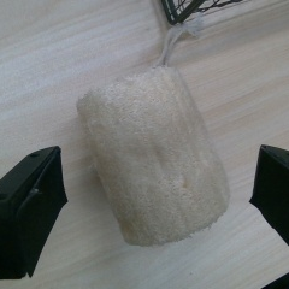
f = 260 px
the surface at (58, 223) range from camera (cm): 16.5
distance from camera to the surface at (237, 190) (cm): 19.7
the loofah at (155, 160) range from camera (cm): 11.7
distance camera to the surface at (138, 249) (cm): 18.0
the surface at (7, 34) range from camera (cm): 14.8
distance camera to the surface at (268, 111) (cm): 19.9
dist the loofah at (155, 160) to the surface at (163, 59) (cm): 8.6
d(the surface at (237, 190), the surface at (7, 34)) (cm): 18.5
